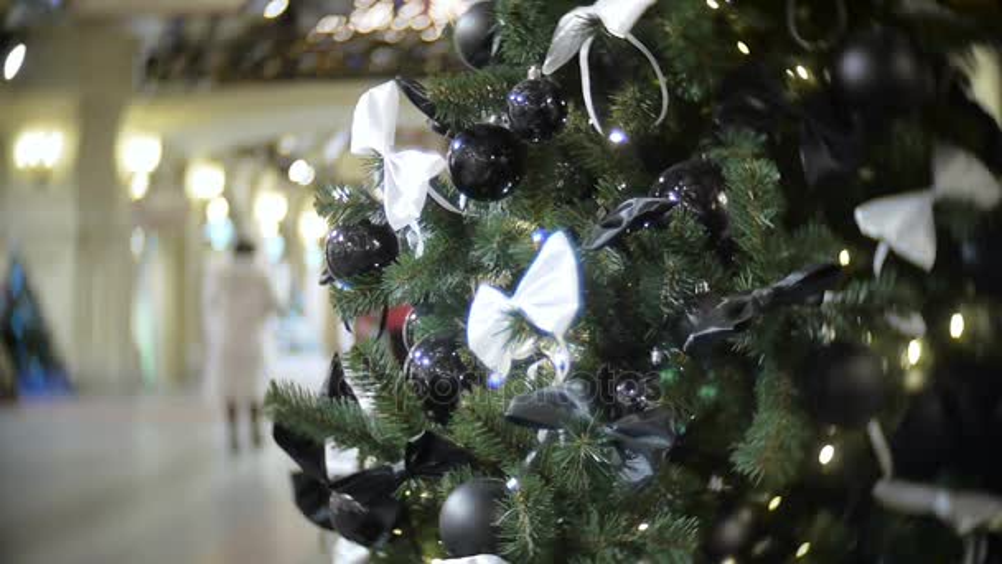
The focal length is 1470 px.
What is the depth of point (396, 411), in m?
1.347
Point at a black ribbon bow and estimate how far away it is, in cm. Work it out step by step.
Position in the image: (622, 432)
Edges: (516, 396), (669, 449)
Span in pixels = √((669 - 516)² + (449 - 396)²) = 162 px
Physical span ≈ 13.4 cm
Depth = focal length × physical span / span in pixels = 1470 × 13.4 / 162 = 121.6 cm
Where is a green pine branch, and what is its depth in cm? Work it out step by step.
Position in the image: (332, 421)
Edges: (266, 396), (401, 449)
Span in pixels = √((401 - 266)² + (449 - 396)²) = 145 px
Physical span ≈ 13.7 cm
Depth = focal length × physical span / span in pixels = 1470 × 13.7 / 145 = 138.9 cm
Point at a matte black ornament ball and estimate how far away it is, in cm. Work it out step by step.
Position in the image: (882, 73)
Edges: (833, 61), (933, 83)
Span in pixels = √((933 - 833)² + (83 - 61)²) = 102 px
Physical span ≈ 8.8 cm
Depth = focal length × physical span / span in pixels = 1470 × 8.8 / 102 = 126.8 cm
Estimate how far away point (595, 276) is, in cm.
128.6
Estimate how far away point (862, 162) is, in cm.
130.3
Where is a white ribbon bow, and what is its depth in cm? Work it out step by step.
Position in the image: (394, 162)
Edges: (366, 91), (419, 246)
Span in pixels = √((419 - 366)² + (246 - 91)²) = 164 px
Physical span ≈ 15.1 cm
Depth = focal length × physical span / span in pixels = 1470 × 15.1 / 164 = 135.3 cm
